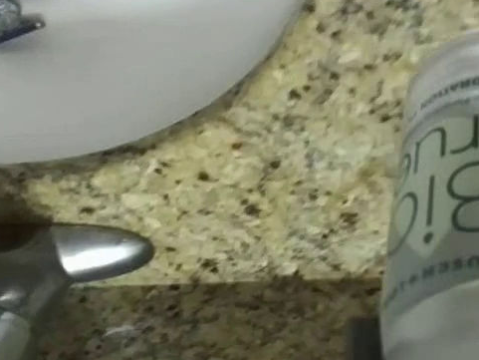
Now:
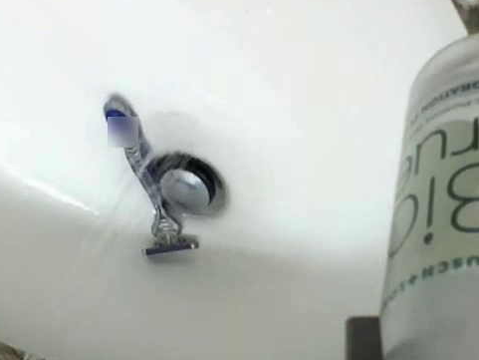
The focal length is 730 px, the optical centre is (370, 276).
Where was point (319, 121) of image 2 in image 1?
out of view
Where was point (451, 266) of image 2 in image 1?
moved
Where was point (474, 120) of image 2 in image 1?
moved
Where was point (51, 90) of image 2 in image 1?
out of view
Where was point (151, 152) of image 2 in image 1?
out of view
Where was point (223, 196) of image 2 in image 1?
out of view
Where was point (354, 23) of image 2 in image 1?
out of view
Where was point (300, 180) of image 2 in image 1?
out of view
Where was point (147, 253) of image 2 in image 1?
out of view
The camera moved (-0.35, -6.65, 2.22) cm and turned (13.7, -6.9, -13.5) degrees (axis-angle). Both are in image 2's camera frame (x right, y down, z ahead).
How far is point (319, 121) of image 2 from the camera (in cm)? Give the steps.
Same point in image 1: out of view, so can't triangulate
Depth by eye ≈ 42.8 cm
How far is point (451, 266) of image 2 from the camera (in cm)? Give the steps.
Same point in image 1: it moved, so can't triangulate
Depth by eye ≈ 16.1 cm
